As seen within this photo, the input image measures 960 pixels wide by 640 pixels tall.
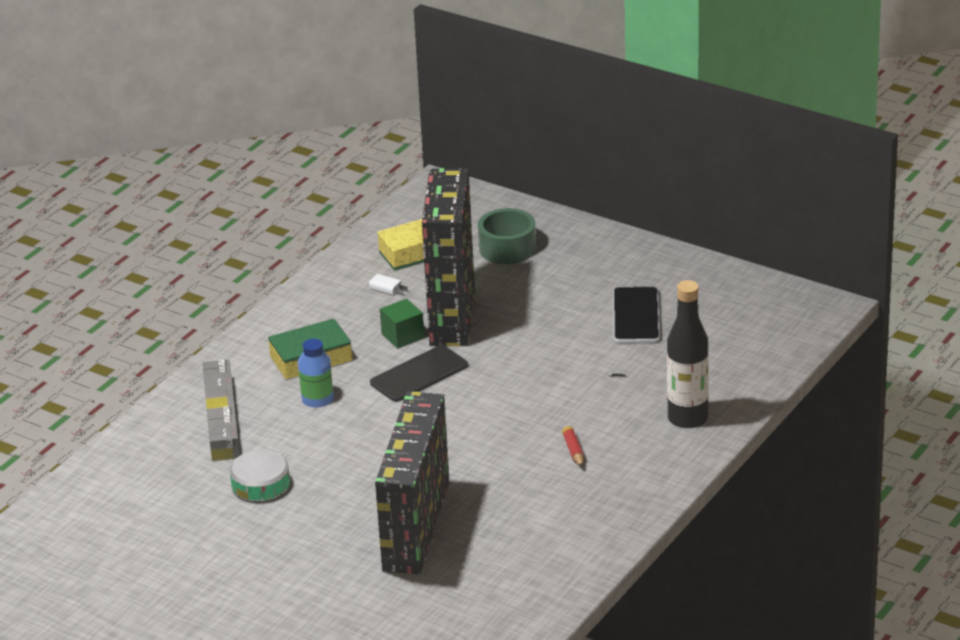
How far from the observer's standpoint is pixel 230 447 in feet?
13.56

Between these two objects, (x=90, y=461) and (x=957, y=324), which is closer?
(x=90, y=461)

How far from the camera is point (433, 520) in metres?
3.98

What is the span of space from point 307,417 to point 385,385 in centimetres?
13.2

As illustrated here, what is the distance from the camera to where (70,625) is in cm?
385.1

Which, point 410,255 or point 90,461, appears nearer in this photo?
point 90,461

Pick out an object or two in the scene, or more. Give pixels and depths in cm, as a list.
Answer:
- box (448, 256): 426.8 cm

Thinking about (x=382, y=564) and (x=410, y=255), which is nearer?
(x=382, y=564)

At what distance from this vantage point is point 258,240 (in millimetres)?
6363

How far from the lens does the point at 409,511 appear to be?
3848 millimetres

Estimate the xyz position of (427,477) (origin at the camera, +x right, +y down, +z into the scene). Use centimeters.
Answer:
(-7.2, 21.7, 391.1)

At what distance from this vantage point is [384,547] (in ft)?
12.77

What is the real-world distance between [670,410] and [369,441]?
17.50 inches

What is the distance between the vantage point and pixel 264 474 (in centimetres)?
405.5

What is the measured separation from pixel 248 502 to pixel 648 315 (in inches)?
28.81

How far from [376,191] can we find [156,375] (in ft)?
2.73

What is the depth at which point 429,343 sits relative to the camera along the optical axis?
436.1 centimetres

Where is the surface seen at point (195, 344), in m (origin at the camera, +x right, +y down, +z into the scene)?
(-0.605, 0.052, 6.033)
